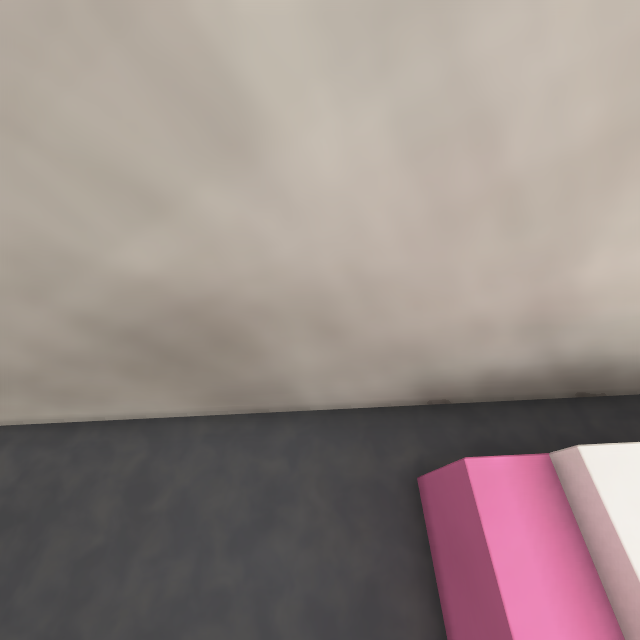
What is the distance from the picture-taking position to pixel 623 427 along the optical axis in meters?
0.455

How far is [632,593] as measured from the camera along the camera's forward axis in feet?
0.666

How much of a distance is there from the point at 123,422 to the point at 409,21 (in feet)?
1.871

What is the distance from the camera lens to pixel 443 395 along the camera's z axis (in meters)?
0.444

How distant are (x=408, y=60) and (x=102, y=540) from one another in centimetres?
57.3

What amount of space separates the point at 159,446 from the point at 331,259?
428 mm

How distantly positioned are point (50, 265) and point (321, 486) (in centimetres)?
39.3

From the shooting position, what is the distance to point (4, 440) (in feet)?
1.542

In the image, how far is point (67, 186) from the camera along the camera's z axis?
0.484ft

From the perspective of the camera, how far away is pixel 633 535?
0.210 m

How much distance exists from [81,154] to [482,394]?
0.498m

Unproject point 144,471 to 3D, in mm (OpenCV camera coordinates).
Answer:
(-253, 219, 441)

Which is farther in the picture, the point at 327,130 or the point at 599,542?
the point at 599,542

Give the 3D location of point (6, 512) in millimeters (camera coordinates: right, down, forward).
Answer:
(-429, 264, 418)

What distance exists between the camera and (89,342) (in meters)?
0.274

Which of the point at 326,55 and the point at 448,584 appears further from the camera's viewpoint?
the point at 448,584

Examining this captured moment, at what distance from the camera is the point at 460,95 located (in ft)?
0.400

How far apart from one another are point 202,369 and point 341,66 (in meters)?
0.298

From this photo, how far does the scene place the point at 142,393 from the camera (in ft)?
1.270

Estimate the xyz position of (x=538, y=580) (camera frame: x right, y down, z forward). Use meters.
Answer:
(0.164, 0.195, 0.229)

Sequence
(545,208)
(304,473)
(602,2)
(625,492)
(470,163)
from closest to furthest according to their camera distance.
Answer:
(602,2), (470,163), (545,208), (625,492), (304,473)

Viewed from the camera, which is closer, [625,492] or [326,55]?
[326,55]

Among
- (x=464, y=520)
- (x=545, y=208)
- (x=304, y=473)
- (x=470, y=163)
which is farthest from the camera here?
(x=304, y=473)
